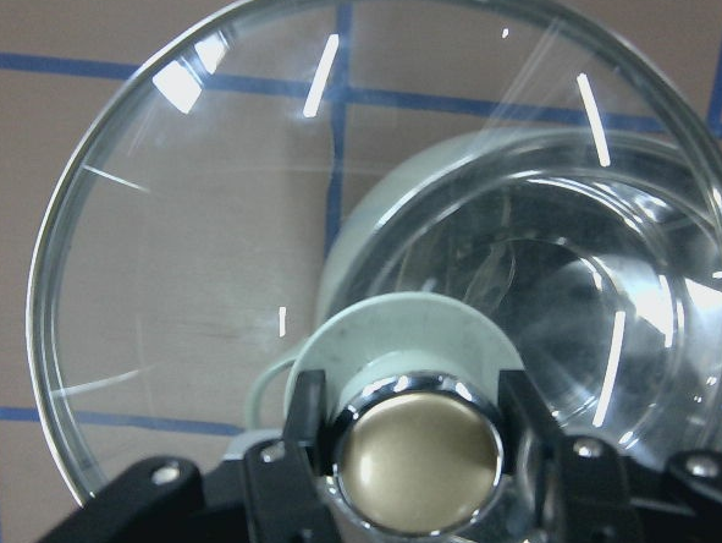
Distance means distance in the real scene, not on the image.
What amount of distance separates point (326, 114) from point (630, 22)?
0.656 feet

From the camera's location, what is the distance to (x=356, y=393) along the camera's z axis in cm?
13.6

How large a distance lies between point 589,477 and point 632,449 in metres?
0.134

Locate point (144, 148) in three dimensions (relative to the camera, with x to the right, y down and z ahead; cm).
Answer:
(-13.7, -7.8, 36.3)

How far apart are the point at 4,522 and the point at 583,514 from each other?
468mm

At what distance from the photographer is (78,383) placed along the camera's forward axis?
0.399m

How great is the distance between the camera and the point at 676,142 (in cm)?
18.2

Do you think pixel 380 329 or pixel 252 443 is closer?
pixel 252 443

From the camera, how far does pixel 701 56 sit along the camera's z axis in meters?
0.357

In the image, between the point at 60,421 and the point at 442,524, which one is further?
the point at 60,421

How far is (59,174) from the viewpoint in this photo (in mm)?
371

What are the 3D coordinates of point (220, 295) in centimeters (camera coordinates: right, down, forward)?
(-9.5, 1.6, 38.7)

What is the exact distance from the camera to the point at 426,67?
1.176 feet

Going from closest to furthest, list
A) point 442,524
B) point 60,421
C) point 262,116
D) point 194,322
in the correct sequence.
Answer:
point 442,524, point 60,421, point 262,116, point 194,322

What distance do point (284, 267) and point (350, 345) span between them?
23.8 centimetres

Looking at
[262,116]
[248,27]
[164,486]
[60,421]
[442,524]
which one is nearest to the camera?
[164,486]

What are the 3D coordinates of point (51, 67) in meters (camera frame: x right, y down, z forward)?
(-0.193, -0.127, 0.358)

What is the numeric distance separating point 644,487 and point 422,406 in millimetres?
47

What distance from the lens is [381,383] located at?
5.26 inches

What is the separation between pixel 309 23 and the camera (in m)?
0.353

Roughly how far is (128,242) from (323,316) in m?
0.225

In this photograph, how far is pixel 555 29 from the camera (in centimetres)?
17.6

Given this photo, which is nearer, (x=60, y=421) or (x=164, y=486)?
(x=164, y=486)
